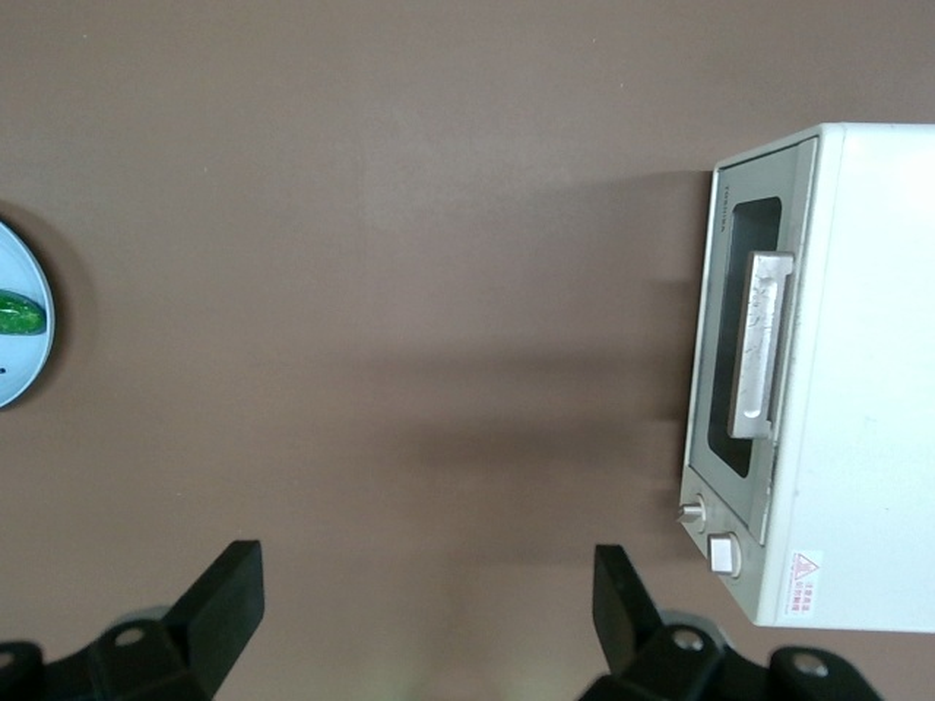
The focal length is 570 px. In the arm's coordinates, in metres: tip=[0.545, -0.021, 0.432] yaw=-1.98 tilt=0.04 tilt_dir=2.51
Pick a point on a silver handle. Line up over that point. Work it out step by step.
Silver handle: pixel (767, 269)
Going straight down, the gripper lands at: (469, 334)
Offset right in the picture ≈ 0.208 m
Offset up in the picture ≈ 0.065 m
Picture right, in the arm's axes = (cos(yaw), sin(yaw)) = (cos(-1.98), sin(-1.98)) = (-0.398, -0.917)
Picture up, in the arm's axes = (-sin(yaw), cos(yaw)) = (0.917, -0.398)
Move = offset right · picture right + offset up · picture up = 0.208 · (-0.398, -0.917) + 0.065 · (0.917, -0.398) = (-0.023, -0.217) m
Target = tip + move = (0.545, -0.021) + (-0.023, -0.217) = (0.522, -0.238) m
Distance to move = √((-0.023)² + (-0.217)²) = 0.218 m
Lined up before moving (within 0.02 m)? 0.218 ≥ 0.02, so no
